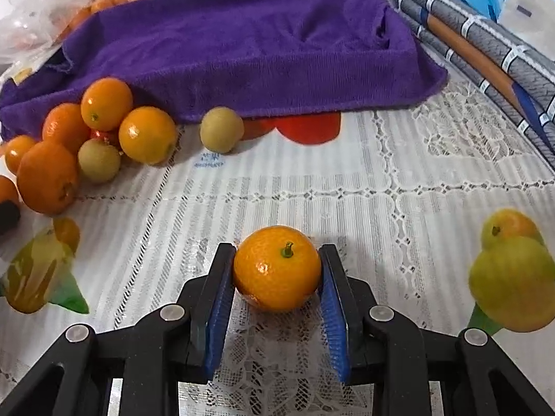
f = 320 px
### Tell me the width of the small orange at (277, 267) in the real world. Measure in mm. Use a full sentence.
The estimated width of the small orange at (277, 267) is 29 mm.

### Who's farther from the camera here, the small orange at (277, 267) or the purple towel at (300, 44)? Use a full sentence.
Of the small orange at (277, 267) and the purple towel at (300, 44), the one farther from the camera is the purple towel.

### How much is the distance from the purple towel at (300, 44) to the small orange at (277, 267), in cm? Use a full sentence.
The purple towel at (300, 44) and the small orange at (277, 267) sit about 19 cm from each other.

